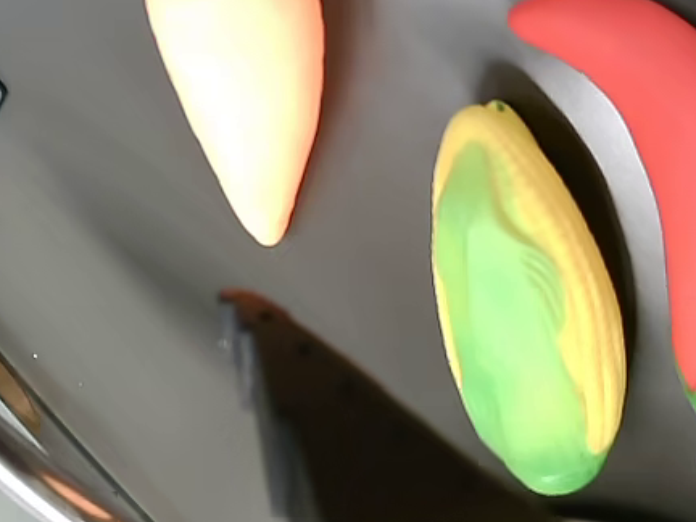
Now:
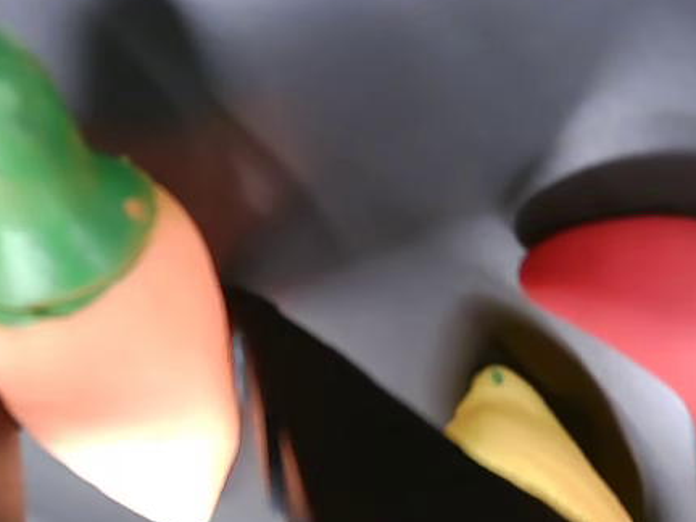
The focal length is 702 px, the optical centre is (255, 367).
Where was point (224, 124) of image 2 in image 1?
out of view
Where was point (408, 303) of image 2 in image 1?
[444, 56]
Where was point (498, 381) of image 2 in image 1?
[500, 109]
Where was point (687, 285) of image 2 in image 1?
[605, 17]
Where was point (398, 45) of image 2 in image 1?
out of view
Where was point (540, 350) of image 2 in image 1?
[533, 104]
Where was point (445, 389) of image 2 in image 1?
hidden
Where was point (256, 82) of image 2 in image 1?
out of view
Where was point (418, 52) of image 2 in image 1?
out of view
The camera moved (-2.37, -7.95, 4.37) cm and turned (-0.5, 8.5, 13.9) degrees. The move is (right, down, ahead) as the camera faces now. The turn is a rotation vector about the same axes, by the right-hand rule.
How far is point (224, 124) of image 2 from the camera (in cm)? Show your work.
Same point in image 1: out of view, so can't triangulate
Depth ≈ 10.9 cm
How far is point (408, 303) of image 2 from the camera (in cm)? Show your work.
Same point in image 1: (444, 56)
Lens distortion: too large to triangulate
Depth ≈ 12.5 cm
